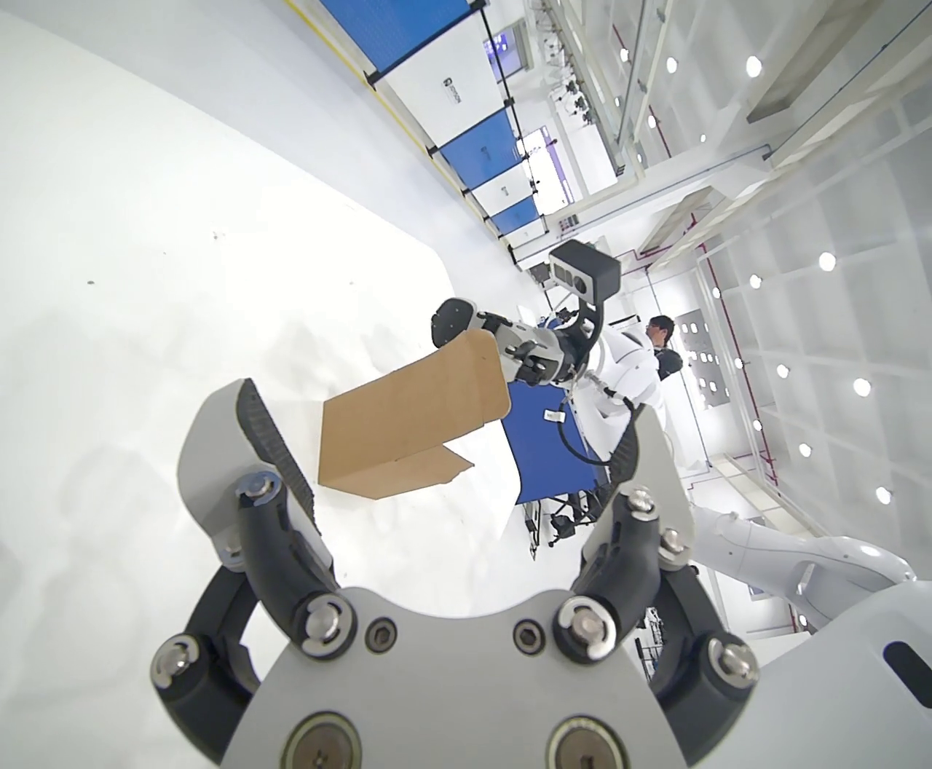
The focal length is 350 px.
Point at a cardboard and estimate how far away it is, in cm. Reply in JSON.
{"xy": [386, 431], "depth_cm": 28.1}
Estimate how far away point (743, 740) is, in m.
0.28
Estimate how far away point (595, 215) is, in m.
5.59
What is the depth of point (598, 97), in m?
5.35
